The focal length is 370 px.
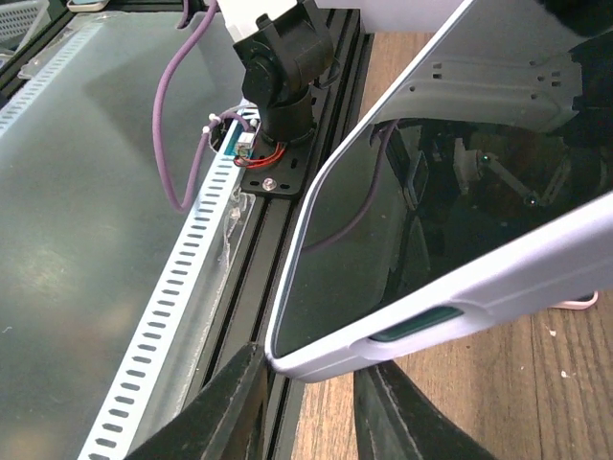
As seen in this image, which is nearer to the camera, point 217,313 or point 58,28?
point 217,313

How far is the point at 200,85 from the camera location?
54.9 centimetres

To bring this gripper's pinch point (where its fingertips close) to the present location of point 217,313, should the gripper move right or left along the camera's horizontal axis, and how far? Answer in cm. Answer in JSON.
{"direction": "left", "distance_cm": 8.3}

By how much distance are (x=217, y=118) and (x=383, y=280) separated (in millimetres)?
468

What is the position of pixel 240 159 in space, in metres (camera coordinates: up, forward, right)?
(0.082, 0.436, -0.074)

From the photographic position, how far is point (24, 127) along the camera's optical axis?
53.8cm

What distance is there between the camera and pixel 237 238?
392mm

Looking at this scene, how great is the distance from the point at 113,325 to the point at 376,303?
35.8cm

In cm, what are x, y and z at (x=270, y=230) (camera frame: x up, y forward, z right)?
(-0.1, 39.4, -3.6)

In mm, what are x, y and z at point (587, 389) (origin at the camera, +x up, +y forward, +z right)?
(-123, 285, 218)

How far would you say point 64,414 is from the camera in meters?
0.31

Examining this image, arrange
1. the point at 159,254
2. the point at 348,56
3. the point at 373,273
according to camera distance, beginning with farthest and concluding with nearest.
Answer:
1. the point at 348,56
2. the point at 159,254
3. the point at 373,273

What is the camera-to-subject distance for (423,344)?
60 mm

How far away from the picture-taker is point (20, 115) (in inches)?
21.92

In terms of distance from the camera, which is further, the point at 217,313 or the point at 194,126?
the point at 194,126

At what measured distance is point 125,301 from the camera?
1.202 feet

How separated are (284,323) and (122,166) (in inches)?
17.89

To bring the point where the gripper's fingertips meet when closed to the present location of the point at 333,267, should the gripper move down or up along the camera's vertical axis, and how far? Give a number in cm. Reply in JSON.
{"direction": "up", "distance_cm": 2.6}

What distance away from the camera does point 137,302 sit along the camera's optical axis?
1.196 ft

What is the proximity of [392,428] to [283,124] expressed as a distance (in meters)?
0.39

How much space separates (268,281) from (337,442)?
15.0 centimetres

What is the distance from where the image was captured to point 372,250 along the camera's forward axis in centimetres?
7.6

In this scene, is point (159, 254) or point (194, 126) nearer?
point (159, 254)

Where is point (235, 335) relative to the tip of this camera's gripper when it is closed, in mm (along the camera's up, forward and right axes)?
(-61, 241, -64)

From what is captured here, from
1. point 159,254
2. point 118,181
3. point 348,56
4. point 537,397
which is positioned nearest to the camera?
point 537,397

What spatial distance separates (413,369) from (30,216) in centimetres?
45.8

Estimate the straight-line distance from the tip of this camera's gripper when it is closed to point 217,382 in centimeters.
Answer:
3.1
